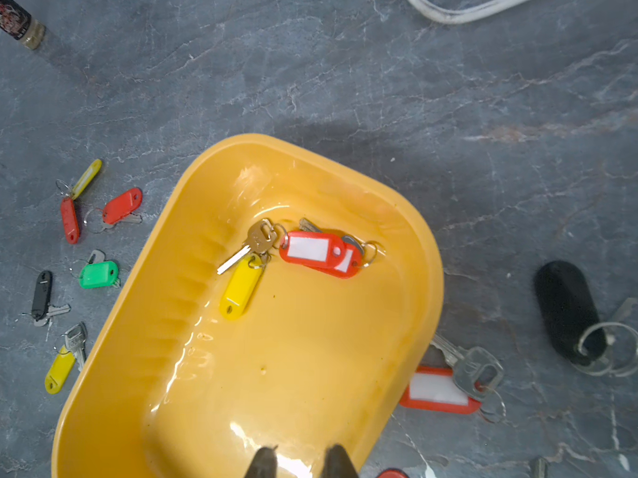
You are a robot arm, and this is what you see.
<question>Starting above the red-tagged key at 124,204, does the gripper need to move left in the image to reach the yellow tag at 248,270?</question>
<answer>no</answer>
<question>After mirroring the image left-to-right, on which side of the gripper, right or left, would the labelled red tag at 68,208 sit?</question>
<answer>right</answer>
<question>For someone looking through this camera's viewfinder, is the labelled red tag at 68,208 on their left or right?</question>
<answer>left</answer>
<question>Keeping the red-tagged key at 124,204 visible while masking the yellow tag at 248,270, from which side of the image should a card slide in: right or left?</question>
<answer>right</answer>
